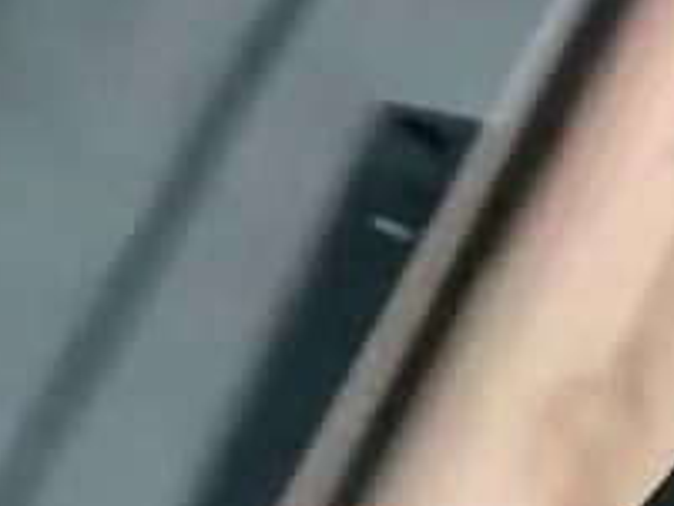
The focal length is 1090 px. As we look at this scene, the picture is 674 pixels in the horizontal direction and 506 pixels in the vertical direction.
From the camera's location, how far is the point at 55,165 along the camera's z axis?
97.24 inches

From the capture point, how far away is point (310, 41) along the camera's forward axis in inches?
85.16

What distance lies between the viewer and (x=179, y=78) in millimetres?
2355

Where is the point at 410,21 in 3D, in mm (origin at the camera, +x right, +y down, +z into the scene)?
(139, -417, 2019)

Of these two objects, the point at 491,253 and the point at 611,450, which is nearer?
the point at 611,450

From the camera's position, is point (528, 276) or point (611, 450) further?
point (528, 276)

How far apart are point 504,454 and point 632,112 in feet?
0.63

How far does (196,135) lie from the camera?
88.48 inches

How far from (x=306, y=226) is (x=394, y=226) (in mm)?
942

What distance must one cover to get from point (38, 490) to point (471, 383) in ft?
5.52

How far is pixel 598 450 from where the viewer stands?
1.616ft

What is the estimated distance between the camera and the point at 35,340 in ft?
7.46

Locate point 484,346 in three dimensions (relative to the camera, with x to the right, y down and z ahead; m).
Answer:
(0.075, 0.048, 0.557)

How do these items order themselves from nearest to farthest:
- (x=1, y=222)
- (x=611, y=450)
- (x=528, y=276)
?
1. (x=611, y=450)
2. (x=528, y=276)
3. (x=1, y=222)

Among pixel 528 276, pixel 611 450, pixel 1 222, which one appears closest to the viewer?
pixel 611 450

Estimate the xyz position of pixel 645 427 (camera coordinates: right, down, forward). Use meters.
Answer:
(0.140, 0.080, 0.482)

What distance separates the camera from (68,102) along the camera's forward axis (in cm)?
254.0

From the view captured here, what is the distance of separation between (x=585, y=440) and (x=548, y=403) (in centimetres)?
2.9

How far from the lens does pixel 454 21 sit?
1954 mm

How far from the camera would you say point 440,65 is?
193.0 centimetres

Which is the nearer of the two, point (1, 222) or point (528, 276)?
point (528, 276)

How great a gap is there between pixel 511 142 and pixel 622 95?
6.4cm

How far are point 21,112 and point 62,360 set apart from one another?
0.67 meters
